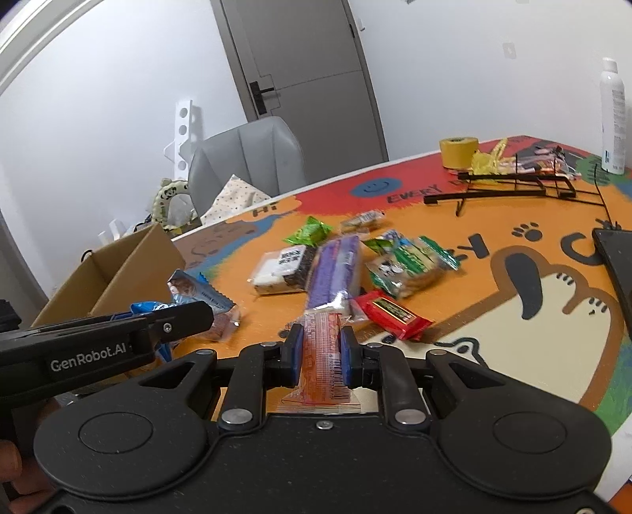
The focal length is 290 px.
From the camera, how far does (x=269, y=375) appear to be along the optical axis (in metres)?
0.092

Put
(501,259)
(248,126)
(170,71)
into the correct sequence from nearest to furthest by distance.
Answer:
1. (501,259)
2. (248,126)
3. (170,71)

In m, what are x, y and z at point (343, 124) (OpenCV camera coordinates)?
(0.127, -0.942, 1.887)

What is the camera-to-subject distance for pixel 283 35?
1.506m

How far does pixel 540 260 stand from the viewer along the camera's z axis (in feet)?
0.813

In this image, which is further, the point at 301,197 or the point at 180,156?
the point at 180,156

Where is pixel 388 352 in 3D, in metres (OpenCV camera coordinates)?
(0.022, 0.030, 0.095)

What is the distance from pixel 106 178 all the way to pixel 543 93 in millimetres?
2489

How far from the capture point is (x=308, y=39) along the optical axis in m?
1.551

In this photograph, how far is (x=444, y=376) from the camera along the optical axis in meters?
0.075

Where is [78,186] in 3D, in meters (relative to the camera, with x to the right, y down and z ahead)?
(-1.901, -0.580, 1.635)

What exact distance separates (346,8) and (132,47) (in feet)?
4.865

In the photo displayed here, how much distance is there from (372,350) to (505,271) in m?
0.227

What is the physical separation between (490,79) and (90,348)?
3.637 feet

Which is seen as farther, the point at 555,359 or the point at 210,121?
the point at 210,121

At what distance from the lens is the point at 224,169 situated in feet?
3.544

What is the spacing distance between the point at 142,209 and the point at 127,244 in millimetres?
1862

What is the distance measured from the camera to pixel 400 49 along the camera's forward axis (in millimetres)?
1188

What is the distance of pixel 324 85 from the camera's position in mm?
1734

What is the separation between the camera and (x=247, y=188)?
1063 mm

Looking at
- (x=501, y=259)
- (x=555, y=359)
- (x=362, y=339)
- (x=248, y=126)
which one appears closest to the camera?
(x=555, y=359)

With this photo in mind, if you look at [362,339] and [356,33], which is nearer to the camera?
[362,339]

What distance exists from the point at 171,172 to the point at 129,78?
2.600 feet
